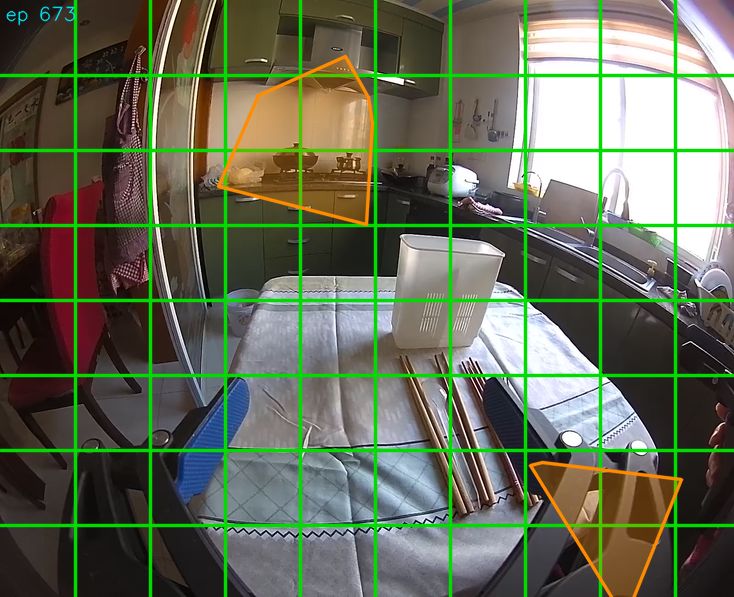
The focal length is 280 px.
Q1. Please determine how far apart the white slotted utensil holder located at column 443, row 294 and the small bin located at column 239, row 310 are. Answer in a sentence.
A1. The vector from the white slotted utensil holder located at column 443, row 294 to the small bin located at column 239, row 310 has a length of 135.0 cm.

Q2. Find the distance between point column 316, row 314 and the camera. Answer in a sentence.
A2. The distance from the camera to point column 316, row 314 is 48.2 cm.

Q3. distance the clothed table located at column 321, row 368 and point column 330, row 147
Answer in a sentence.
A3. The real-world distance between the clothed table located at column 321, row 368 and point column 330, row 147 is approximately 219.3 cm.

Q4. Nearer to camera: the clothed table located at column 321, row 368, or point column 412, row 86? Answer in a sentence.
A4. Looking at the clothed table located at column 321, row 368 and point column 412, row 86, what sits nearer the lens is the clothed table located at column 321, row 368.

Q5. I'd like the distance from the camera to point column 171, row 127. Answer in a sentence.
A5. Point column 171, row 127 appears at a camera distance of 75.1 cm.

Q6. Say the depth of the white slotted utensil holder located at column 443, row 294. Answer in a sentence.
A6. From where the picture was taken, the white slotted utensil holder located at column 443, row 294 is about 37.3 cm away.

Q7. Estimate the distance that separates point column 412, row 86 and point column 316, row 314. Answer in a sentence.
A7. A string stretched from point column 412, row 86 to point column 316, row 314 would measure 212.3 cm.

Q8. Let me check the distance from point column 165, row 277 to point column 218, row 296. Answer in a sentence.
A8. The distance separating point column 165, row 277 and point column 218, row 296 is roughly 107.1 cm.

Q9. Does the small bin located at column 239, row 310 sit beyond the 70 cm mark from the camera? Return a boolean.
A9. true

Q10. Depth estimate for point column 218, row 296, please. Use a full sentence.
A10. The camera's distance to point column 218, row 296 comes out to 175.4 cm.

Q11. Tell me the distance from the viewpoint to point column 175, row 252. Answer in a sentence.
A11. The estimated depth of point column 175, row 252 from the camera is 94.2 cm.

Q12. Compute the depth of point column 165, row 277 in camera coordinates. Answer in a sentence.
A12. The estimated depth of point column 165, row 277 from the camera is 74.7 cm.

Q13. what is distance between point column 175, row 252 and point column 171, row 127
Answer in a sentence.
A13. Measured point to point, point column 175, row 252 and point column 171, row 127 are 51.7 cm apart.

